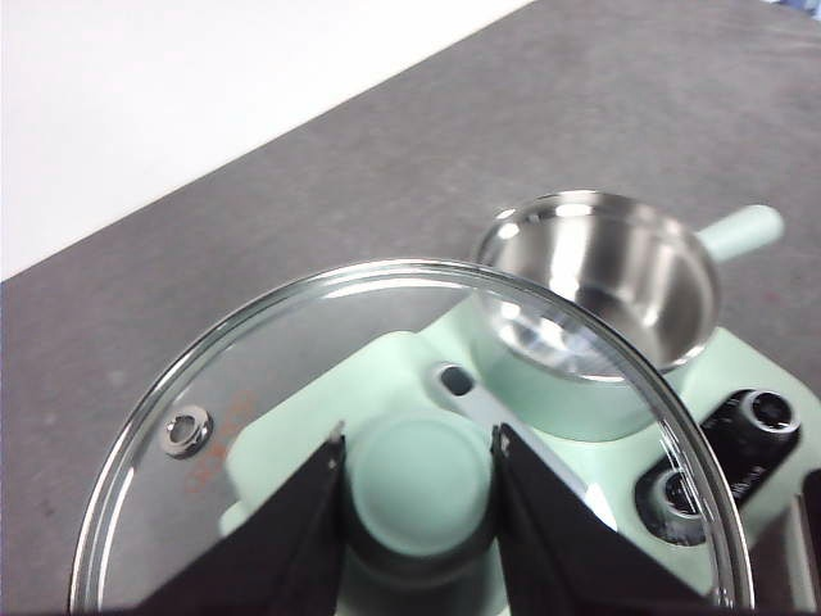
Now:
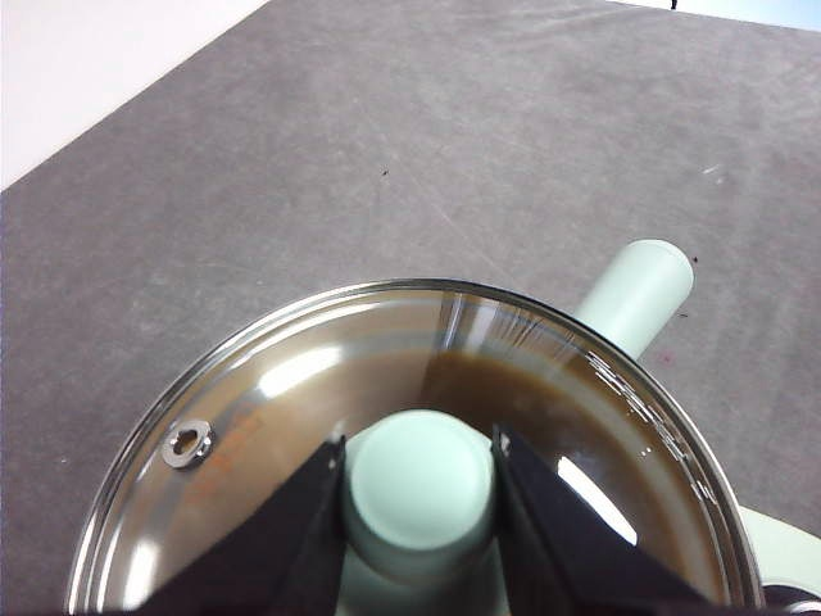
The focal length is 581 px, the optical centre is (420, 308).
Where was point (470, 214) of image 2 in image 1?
[673, 174]
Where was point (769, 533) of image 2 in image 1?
[773, 369]
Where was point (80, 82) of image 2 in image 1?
[437, 23]
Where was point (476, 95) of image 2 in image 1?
[711, 90]
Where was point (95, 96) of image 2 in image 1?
[441, 34]
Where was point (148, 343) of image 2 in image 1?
[449, 197]
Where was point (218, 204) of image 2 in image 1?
[505, 126]
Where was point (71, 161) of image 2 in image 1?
[418, 75]
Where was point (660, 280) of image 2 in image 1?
[762, 222]
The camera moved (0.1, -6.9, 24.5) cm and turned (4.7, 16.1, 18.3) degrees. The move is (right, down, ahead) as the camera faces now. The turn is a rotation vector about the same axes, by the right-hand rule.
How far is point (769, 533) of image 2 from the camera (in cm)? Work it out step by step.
Match in image 1: (773, 369)
Lens distortion: small
Without the rotation = (773, 369) rotated by (-4.7, -16.1, -18.3) degrees = (589, 330)
Parallax in y = 330 - 533 = -203 px
Pixels from centre = 330 - 308 = 22 px
Depth = (focal length · move down - pixels from centre · move ahead) / parallax = (581 · (-6.9) - 22 · 24.5) / (-203) = (-4008.9 - 539) / (-203) = -4547.9 / (-203) = 22.4 cm
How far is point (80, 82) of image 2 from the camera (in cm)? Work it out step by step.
Match in image 1: (437, 23)
Lens distortion: small
Without the rotation = (437, 23) rotated by (-4.7, -16.1, -18.3) degrees = (190, 102)
Parallax in x = 190 - 80 = 110 px
Pixels from centre = 190 - 420 = -230 px
Depth = (focal length · move right - pixels from centre · move ahead) / parallax = (581 · 0.1 - (-230) · 24.5) / 110 = (58.1 - (-5635)) / 110 = 5693.1 / 110 = 51.8 cm
